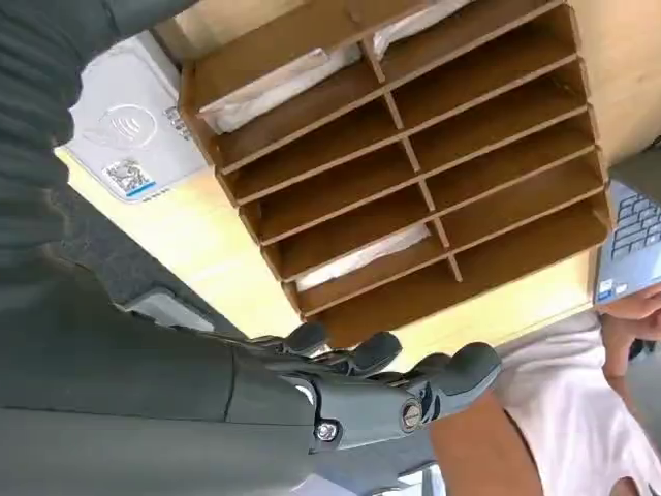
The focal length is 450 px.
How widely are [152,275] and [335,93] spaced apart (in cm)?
134.9

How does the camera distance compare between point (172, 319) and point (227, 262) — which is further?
point (172, 319)

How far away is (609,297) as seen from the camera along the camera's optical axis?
56.5cm

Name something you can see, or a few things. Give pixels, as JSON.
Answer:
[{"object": "rack", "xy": [412, 155]}]

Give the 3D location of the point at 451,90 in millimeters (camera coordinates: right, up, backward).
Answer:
(69, 89, -247)

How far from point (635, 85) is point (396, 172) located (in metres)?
0.248

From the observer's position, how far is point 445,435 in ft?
2.175

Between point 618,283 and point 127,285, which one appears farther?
point 127,285

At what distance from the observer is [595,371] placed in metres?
0.745

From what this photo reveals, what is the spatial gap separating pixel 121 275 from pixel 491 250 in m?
1.378

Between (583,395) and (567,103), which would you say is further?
(583,395)

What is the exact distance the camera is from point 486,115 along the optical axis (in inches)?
10.23

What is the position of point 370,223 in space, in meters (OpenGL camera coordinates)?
(0.025, 0.015, -0.274)

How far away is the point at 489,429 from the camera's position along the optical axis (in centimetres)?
64.4

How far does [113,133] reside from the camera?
27.9cm

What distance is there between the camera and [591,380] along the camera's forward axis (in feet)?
2.400

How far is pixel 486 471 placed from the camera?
60.6cm

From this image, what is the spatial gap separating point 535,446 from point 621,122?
1.653 feet
